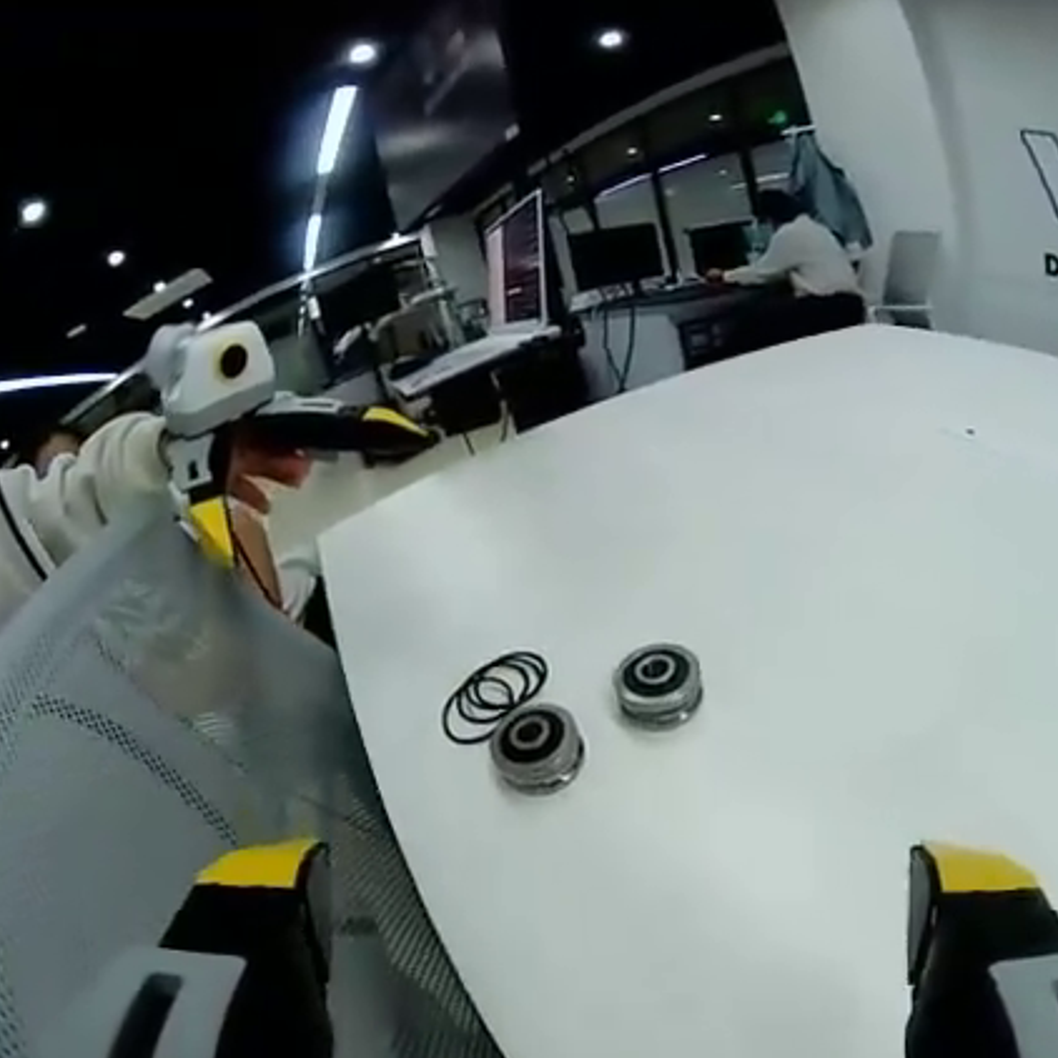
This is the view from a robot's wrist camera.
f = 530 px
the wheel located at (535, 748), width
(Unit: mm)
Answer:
40
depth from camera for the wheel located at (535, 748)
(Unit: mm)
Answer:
225
